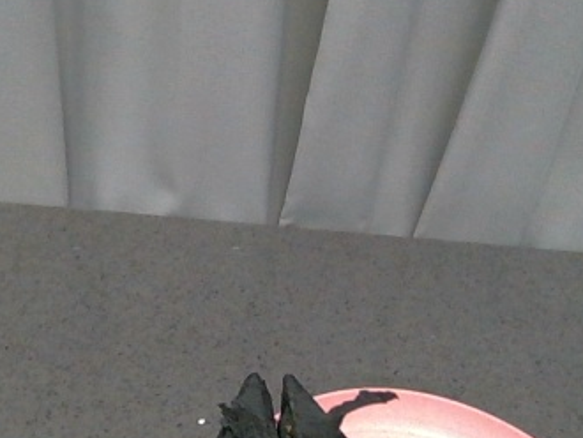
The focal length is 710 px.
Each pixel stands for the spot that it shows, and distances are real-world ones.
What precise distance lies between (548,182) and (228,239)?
29.3 cm

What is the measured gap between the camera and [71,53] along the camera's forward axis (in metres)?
0.597

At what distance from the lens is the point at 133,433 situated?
17.12 inches

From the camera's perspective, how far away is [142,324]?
1.742 feet

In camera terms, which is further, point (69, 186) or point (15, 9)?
point (69, 186)

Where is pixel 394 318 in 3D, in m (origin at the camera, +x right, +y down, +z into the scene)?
(0.082, 0.082, 0.584)

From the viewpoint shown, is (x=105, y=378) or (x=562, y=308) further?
(x=562, y=308)

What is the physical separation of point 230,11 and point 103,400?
1.052 ft

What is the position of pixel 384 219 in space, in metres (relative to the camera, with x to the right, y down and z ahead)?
(0.086, 0.002, 0.692)

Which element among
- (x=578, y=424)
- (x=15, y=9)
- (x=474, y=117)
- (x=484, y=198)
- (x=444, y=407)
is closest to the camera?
(x=444, y=407)

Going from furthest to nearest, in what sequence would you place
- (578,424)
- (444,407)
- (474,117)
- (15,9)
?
(474,117) → (15,9) → (578,424) → (444,407)

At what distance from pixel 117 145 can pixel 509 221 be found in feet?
1.214

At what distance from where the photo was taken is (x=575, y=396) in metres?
0.533

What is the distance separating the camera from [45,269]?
0.575m

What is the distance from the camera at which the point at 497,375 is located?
541 millimetres

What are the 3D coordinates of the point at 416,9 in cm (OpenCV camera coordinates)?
(9.6, -16.4, 58.8)

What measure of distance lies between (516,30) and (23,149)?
429 millimetres

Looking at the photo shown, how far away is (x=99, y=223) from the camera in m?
0.648

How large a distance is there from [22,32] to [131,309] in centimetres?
25.1

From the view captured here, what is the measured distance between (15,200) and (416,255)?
38.6cm

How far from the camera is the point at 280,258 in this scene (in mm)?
637

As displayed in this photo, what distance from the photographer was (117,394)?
46.2cm

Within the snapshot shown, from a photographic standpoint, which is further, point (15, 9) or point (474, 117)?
point (474, 117)
